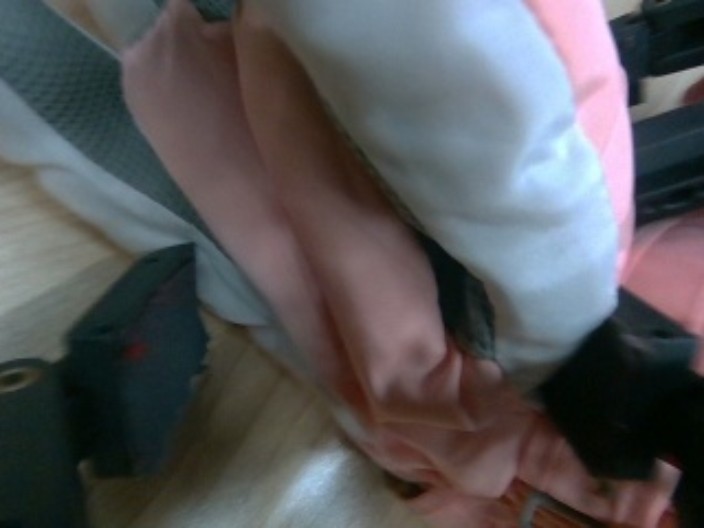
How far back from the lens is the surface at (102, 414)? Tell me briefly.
Its depth is about 6.3 centimeters.

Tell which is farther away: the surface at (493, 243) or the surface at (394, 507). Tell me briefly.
Looks like the surface at (394, 507).

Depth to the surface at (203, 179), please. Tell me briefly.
It's 8.0 centimeters away.

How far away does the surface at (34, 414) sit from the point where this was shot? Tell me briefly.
Approximately 5.4 centimeters.

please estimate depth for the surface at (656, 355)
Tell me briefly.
It's about 6.8 centimeters away.

